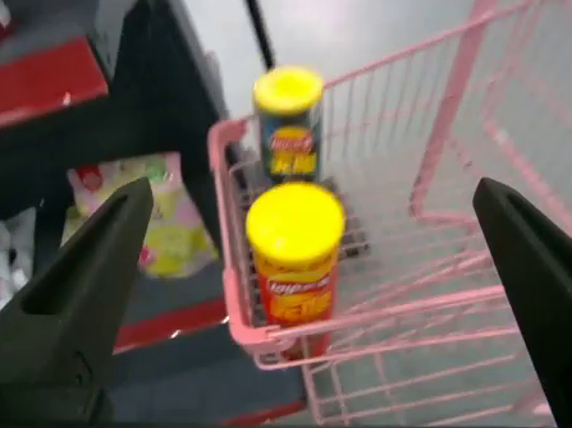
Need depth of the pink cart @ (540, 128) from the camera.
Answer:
1356 millimeters
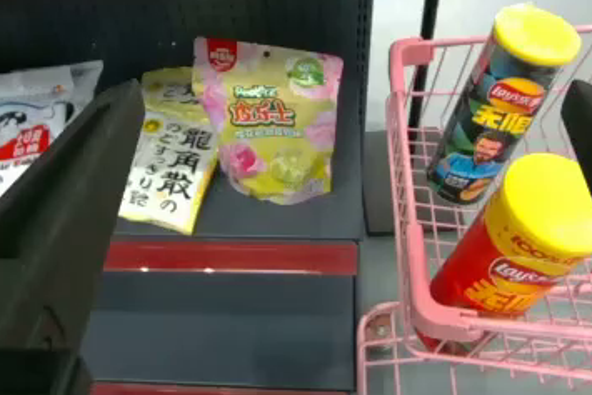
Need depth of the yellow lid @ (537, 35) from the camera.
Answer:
444 millimeters
